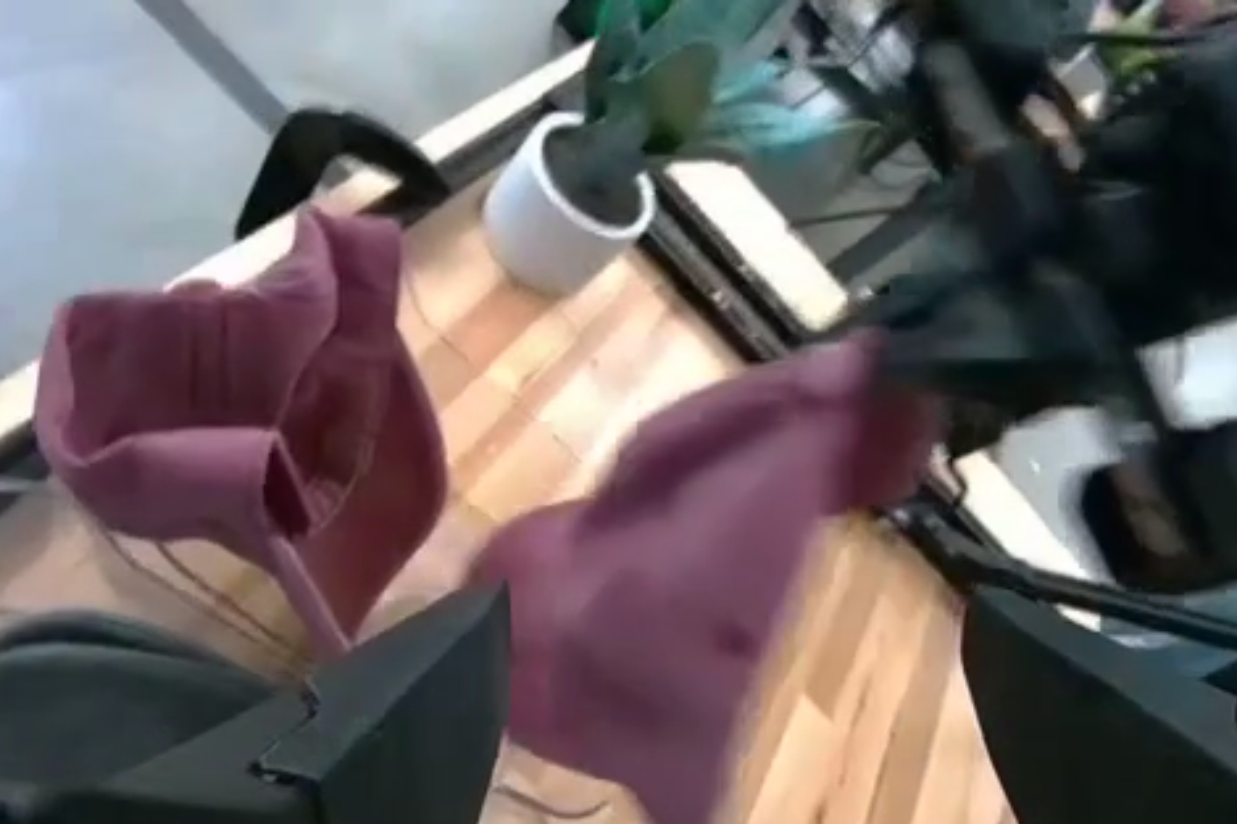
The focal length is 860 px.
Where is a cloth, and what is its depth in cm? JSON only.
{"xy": [646, 569], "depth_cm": 24.7}
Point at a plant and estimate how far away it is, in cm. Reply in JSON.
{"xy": [682, 103], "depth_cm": 46.8}
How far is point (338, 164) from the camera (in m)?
0.520
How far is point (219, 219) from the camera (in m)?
1.391
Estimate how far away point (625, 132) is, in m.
0.500
